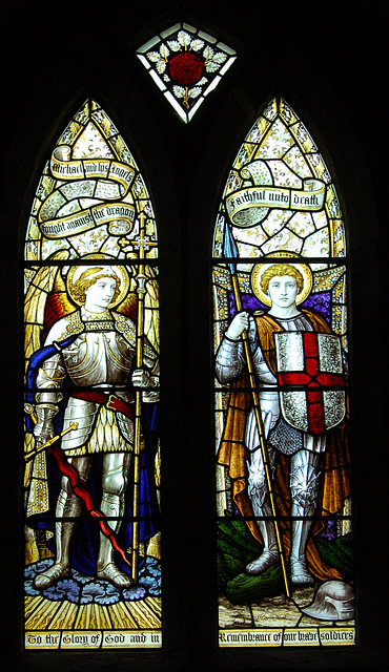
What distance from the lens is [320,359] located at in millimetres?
5723

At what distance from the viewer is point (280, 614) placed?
5488 millimetres

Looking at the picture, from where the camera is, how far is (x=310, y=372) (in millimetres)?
5707

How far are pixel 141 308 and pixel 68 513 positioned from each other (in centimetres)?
125

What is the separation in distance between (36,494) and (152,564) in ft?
2.53

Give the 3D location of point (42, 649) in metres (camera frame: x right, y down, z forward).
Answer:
(-0.84, 1.73, 5.44)

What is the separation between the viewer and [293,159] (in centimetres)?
598

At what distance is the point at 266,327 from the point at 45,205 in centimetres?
151

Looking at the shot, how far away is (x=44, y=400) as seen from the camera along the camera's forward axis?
5691mm

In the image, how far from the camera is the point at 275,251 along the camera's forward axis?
5871 mm

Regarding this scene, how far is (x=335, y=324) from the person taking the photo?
18.9ft

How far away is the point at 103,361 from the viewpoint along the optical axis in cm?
574

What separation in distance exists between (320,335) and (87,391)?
1.39 meters

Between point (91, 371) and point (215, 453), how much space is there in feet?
2.82

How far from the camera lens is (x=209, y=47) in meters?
6.08

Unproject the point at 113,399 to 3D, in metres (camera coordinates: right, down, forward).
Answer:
(-0.47, 0.37, 5.69)

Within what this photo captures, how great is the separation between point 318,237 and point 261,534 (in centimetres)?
177

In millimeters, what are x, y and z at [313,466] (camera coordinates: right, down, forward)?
(679, 745, 5629)
